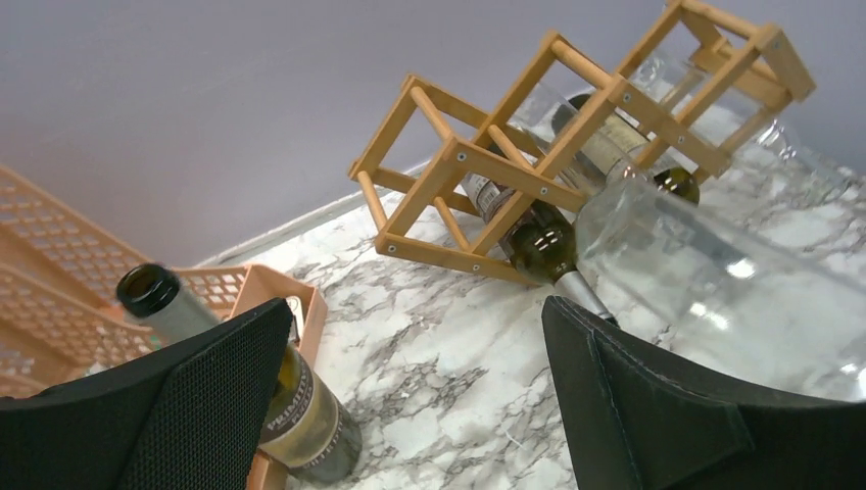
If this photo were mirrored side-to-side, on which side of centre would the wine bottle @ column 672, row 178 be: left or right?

left

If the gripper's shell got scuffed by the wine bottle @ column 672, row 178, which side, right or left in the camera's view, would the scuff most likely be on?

right

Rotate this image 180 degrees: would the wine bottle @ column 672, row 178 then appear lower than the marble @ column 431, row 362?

yes

